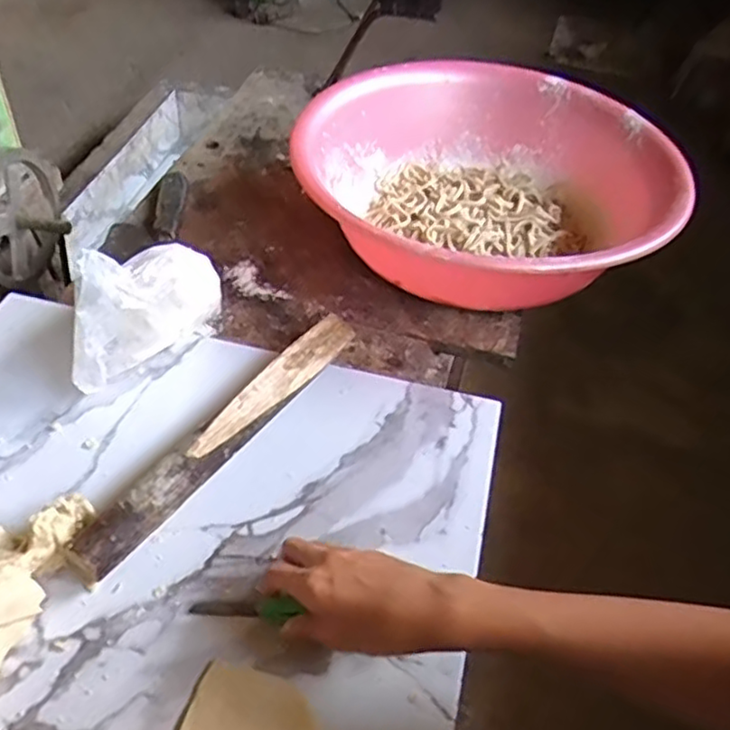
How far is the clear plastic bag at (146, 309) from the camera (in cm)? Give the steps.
Endpoints: (87, 250), (87, 394)
True span ≈ 12.7 cm
Span in the image = 394 - 250 = 144 px
Focal length ≈ 670 px
Depth = focal length * true span / span in the image = 670 * 12.7 / 144 = 59.1 cm
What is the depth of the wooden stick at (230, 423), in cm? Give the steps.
Endpoints: (74, 569), (346, 322)
True span ≈ 30.1 cm
Span in the image = sqrt((346 - 74)^2 + (569 - 322)^2) = 367 px
Depth = focal length * true span / span in the image = 670 * 30.1 / 367 = 55.0 cm
